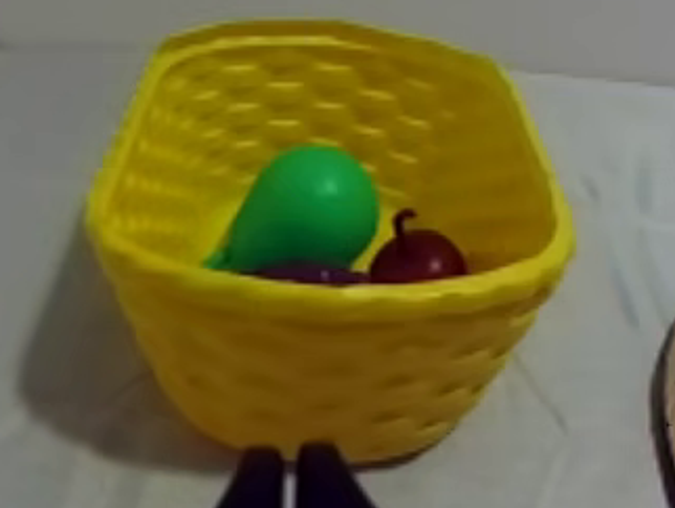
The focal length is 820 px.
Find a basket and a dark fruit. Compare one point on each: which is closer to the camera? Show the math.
Basket: at (355, 366), depth ≈ 28.1 cm
Dark fruit: at (420, 259), depth ≈ 39.2 cm
Depths: 28.1 < 39.2
Closer: basket
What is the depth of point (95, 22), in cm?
68.6
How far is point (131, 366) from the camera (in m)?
0.390
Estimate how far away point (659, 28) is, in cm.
62.6
